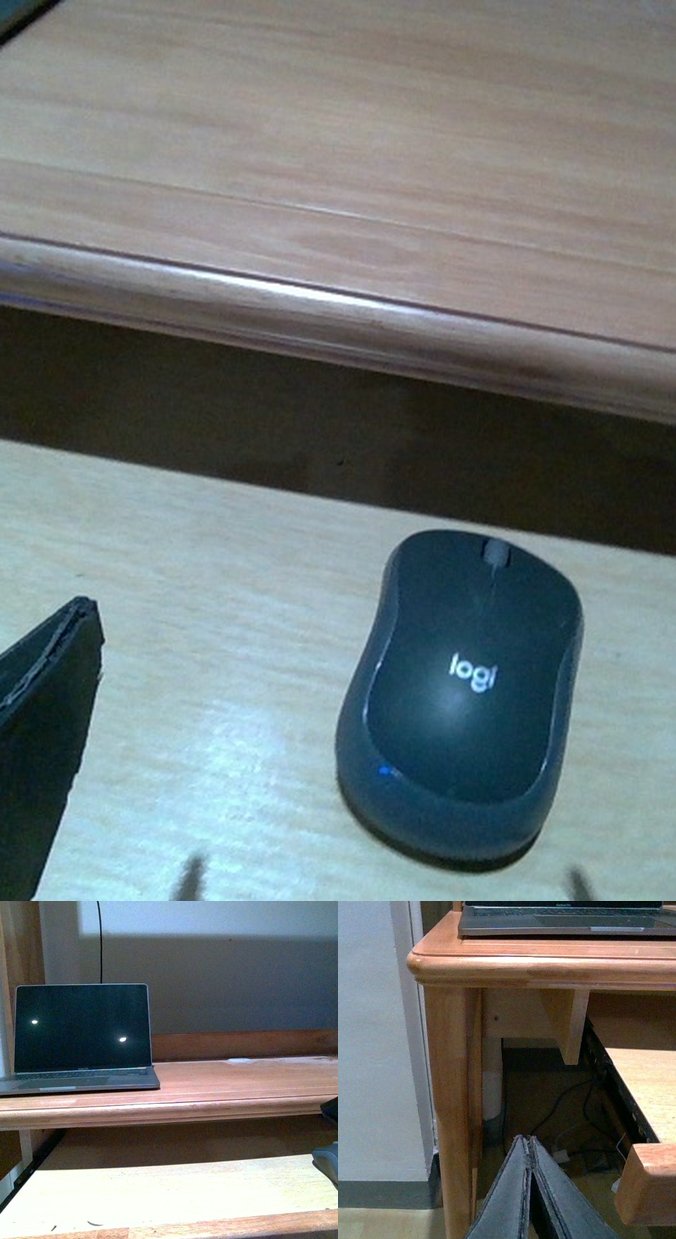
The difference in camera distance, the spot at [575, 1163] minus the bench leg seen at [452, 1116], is 70 centimeters.
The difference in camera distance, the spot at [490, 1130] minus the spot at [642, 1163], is 90 centimeters.
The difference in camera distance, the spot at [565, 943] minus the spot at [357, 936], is -24 centimeters.
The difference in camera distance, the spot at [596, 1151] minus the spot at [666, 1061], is 83 centimeters.
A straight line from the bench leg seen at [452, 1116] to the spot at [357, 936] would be 37 centimeters long.
